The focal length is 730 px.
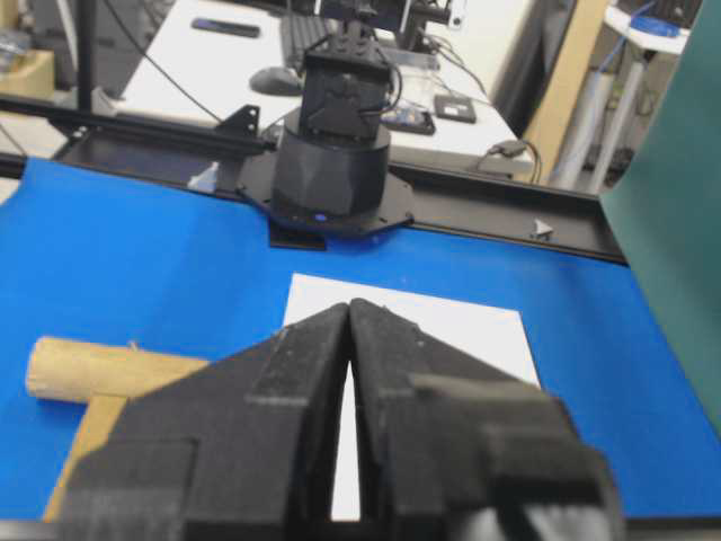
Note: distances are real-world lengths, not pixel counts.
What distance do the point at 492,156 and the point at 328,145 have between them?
52.4cm

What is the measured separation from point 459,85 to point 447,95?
96mm

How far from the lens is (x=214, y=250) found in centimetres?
71.8

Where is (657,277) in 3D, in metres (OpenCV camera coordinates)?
(0.298, -0.003, 0.723)

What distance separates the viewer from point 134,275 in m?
0.660

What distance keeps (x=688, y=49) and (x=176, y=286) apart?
538 mm

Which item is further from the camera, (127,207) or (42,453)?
(127,207)

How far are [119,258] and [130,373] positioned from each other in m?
0.204

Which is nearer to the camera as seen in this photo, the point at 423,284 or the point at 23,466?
the point at 23,466

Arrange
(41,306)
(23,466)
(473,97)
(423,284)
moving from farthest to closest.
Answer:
(473,97), (423,284), (41,306), (23,466)

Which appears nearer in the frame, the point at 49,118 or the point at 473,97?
the point at 49,118

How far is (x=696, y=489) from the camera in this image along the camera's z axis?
0.554 metres

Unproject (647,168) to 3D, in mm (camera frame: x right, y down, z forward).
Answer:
(305, -118, 766)

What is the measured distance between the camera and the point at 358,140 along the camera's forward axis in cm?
71.1

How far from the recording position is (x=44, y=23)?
2.808 m

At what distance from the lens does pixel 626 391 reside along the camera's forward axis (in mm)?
645

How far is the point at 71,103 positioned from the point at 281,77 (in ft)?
1.161

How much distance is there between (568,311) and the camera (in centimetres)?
72.8

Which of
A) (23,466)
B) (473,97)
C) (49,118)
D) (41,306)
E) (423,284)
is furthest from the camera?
(473,97)

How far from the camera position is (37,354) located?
0.499 m

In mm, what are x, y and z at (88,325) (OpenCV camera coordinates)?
(-215, 35, 589)

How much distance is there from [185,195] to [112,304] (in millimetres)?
219

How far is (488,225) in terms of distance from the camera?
0.846m
